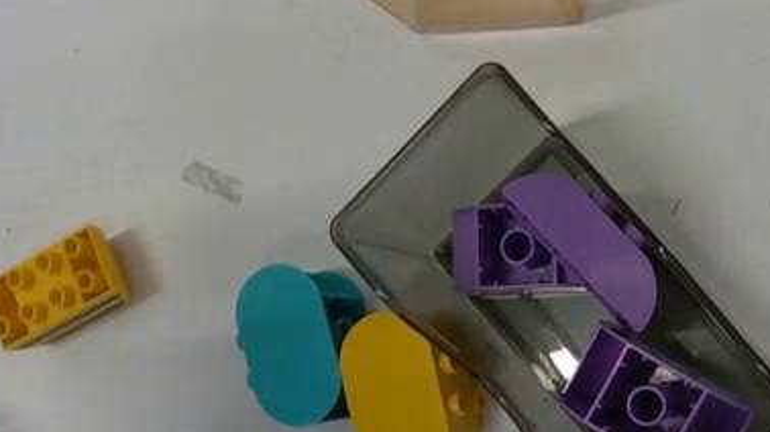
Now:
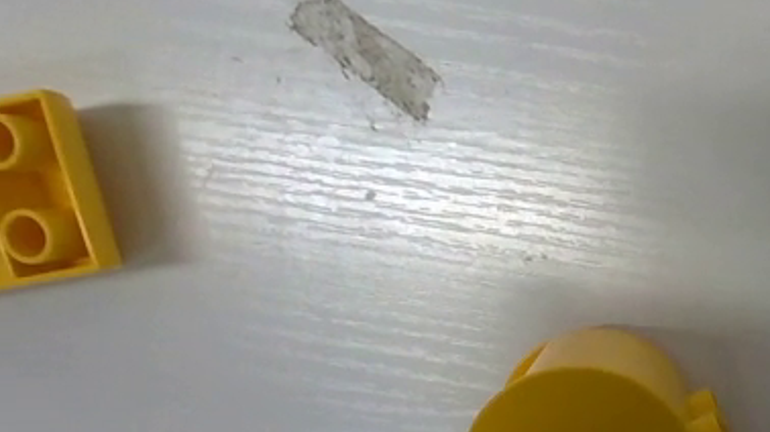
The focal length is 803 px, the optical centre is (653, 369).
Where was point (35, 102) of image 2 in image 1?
[85, 230]
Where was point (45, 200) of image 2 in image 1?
[92, 267]
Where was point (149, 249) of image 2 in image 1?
[144, 290]
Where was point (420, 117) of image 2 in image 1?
[237, 201]
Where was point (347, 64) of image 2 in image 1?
[207, 188]
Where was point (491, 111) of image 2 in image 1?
[262, 190]
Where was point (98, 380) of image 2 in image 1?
[129, 354]
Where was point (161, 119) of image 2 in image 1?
[142, 231]
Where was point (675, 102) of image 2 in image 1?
[331, 164]
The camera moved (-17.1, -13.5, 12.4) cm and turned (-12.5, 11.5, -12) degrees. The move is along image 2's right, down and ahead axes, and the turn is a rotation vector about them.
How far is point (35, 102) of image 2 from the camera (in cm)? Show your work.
Same point in image 1: (85, 230)
Lens distortion: too large to triangulate
Depth ~ 13.4 cm
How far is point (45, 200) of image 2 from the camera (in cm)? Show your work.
Same point in image 1: (92, 267)
Lens distortion: too large to triangulate
Depth ~ 13.9 cm
